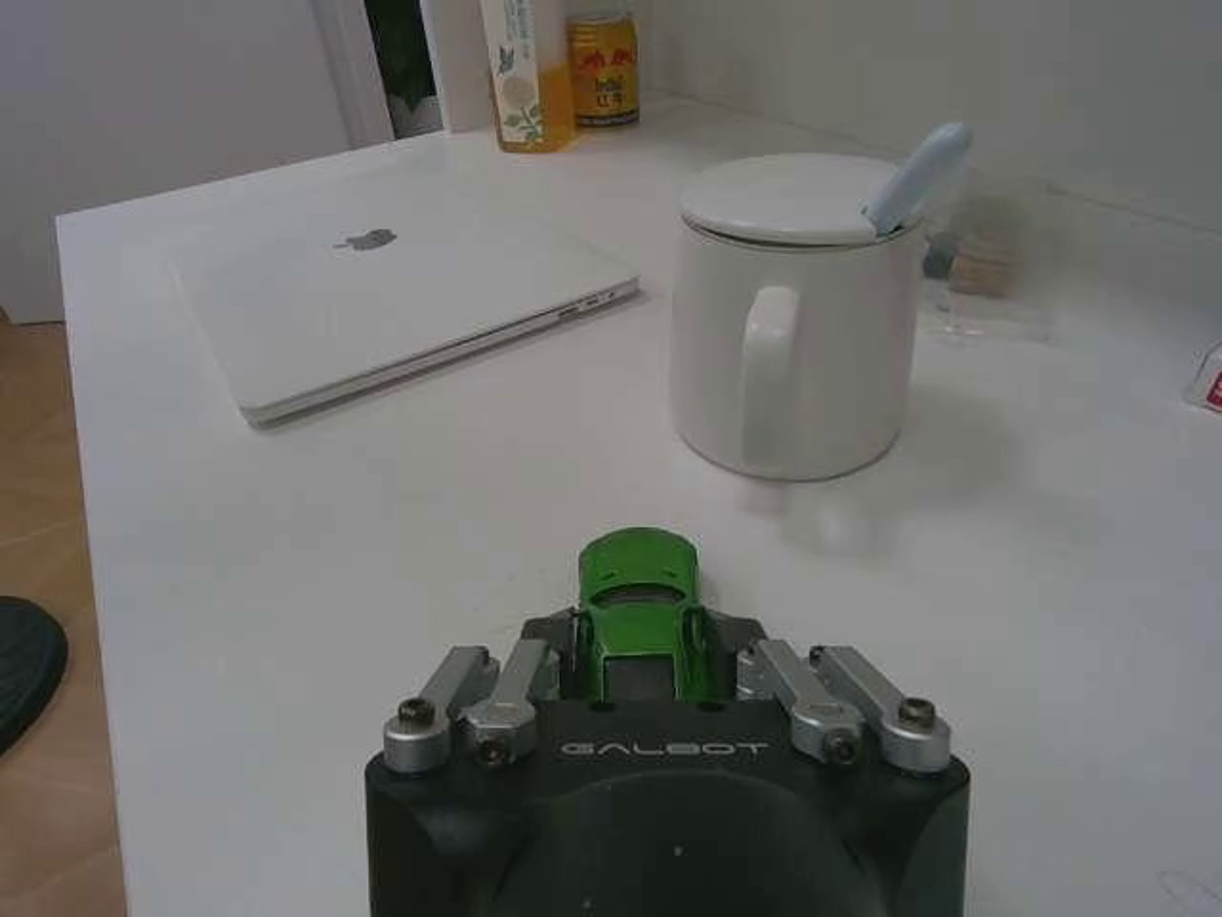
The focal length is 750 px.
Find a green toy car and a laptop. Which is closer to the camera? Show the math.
Green toy car: at (640, 612), depth ~ 20.3 cm
Laptop: at (392, 298), depth ~ 38.9 cm
Depths: 20.3 < 38.9
Answer: green toy car
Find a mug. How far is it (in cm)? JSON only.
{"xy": [787, 318], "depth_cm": 21.4}
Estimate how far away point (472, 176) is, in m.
0.582
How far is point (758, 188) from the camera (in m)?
0.244
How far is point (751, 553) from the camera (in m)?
0.244
